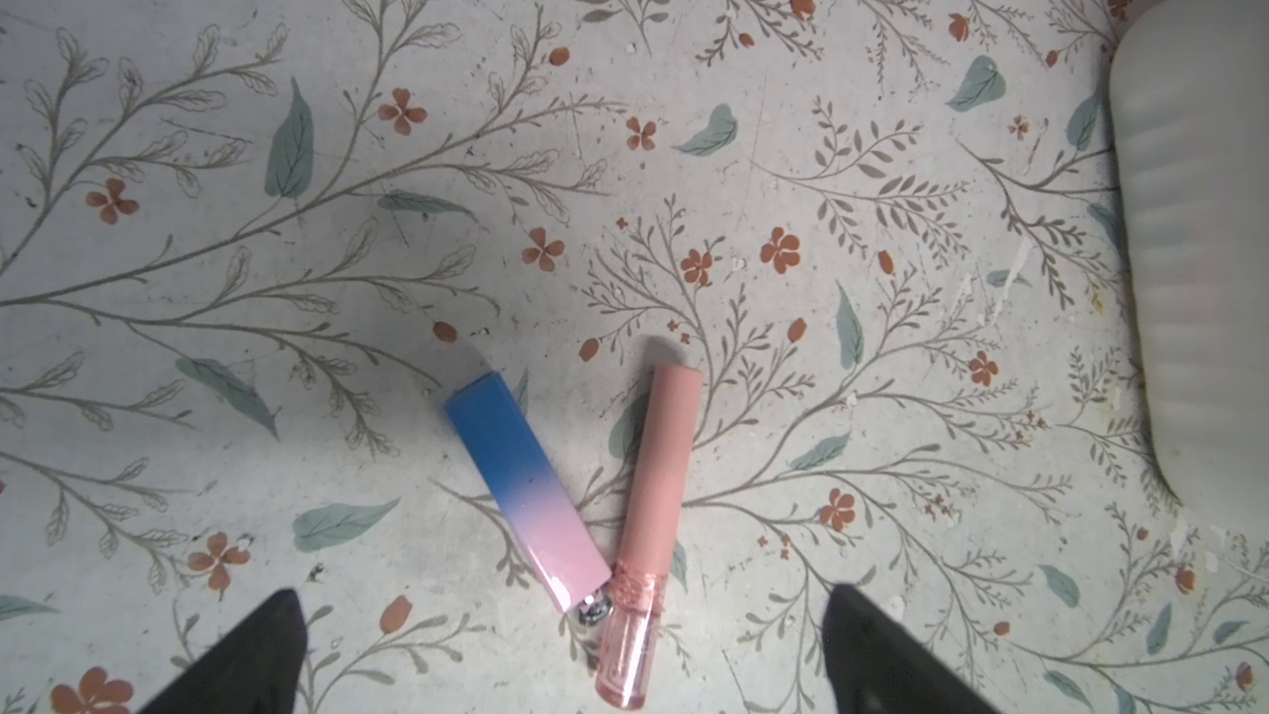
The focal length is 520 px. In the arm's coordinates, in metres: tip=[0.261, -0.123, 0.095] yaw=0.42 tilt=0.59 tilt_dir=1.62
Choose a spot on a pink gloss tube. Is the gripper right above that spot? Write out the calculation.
Pink gloss tube: at (630, 633)
Where the gripper would land: (510, 518)
Gap right in the image: about 0.040 m
Gap up in the image: about -0.040 m
Image right, in the arm's axes = (cos(yaw), sin(yaw)) = (cos(0.42), sin(0.42)) = (0.913, 0.408)
Image up, in the arm's axes = (-sin(yaw), cos(yaw)) = (-0.408, 0.913)
Move = gap right * image right + gap up * image up = 0.040 * (0.913, 0.408) + (-0.040) * (-0.408, 0.913) = (0.053, -0.020) m
Goal = tip + move = (0.261, -0.123) + (0.053, -0.020) = (0.314, -0.143) m
Distance to move = sqrt(0.053^2 + (-0.020)^2) = 0.057 m
Lined up (within 0.02 m)? 0.057 >= 0.02, so no
